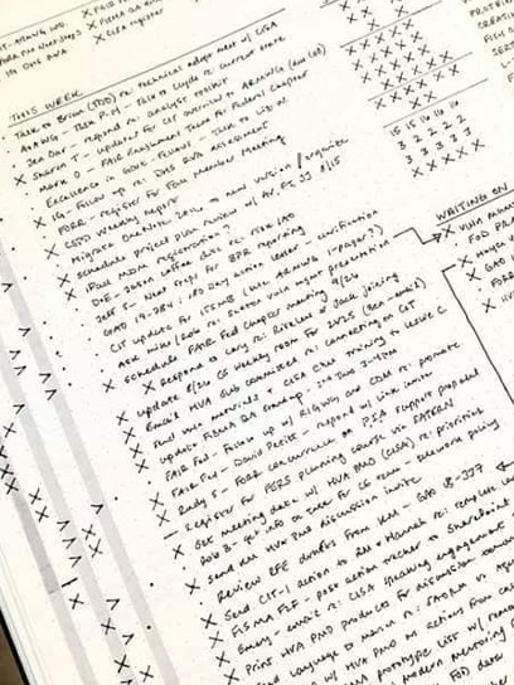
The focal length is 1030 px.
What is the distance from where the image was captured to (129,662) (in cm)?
35

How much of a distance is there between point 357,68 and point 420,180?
54mm

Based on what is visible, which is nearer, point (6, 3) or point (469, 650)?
point (469, 650)

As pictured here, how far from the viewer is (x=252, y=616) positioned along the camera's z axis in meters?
0.35

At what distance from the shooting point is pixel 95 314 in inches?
14.9

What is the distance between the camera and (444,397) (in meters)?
0.36

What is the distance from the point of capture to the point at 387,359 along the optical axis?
37 cm

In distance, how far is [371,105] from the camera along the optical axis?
0.40 m

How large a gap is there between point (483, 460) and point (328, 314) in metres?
0.07

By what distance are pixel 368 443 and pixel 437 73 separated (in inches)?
5.8

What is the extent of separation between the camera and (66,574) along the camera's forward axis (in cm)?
36

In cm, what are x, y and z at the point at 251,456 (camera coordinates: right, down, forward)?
(0, 4, 36)

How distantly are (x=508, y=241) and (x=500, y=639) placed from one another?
138mm

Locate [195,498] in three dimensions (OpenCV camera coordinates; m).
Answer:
(-0.02, 0.05, 0.36)

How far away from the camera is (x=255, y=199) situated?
0.39 meters

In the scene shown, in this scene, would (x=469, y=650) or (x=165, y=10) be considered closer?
(x=469, y=650)

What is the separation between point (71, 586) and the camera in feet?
1.16

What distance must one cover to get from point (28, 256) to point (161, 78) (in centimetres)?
9

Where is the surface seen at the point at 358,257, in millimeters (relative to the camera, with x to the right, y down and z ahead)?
(37, -31, 379)

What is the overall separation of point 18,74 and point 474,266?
0.64ft
